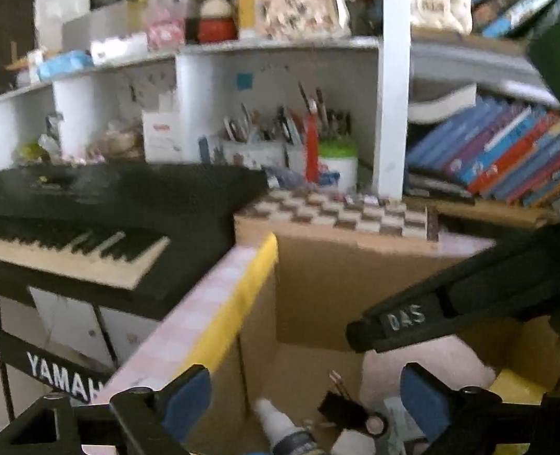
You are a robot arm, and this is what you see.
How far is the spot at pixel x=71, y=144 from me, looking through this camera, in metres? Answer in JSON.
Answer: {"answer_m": 0.908}
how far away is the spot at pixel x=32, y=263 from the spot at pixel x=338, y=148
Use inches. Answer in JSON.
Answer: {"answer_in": 22.5}
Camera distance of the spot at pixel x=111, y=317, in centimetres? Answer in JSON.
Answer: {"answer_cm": 107.3}
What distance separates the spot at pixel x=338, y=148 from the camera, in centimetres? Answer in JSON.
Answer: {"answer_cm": 71.3}
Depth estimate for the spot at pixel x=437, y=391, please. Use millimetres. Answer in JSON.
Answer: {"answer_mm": 98}
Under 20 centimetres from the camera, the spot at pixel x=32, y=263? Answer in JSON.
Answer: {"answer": false}
